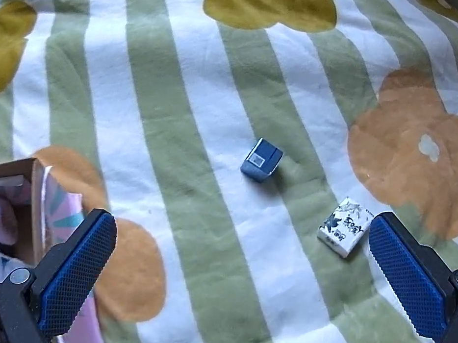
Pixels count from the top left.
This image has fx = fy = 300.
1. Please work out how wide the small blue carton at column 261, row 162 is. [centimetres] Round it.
3 cm
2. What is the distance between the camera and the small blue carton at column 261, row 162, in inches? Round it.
14 in
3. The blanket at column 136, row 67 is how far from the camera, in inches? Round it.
16 in
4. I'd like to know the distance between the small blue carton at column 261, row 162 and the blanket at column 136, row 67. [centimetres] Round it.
22 cm
